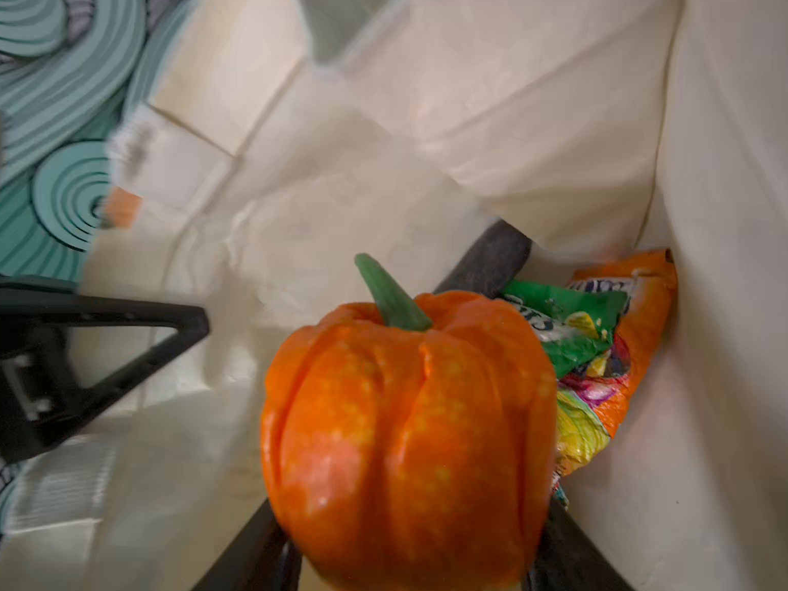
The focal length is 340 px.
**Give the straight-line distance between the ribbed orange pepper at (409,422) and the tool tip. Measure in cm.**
4.3

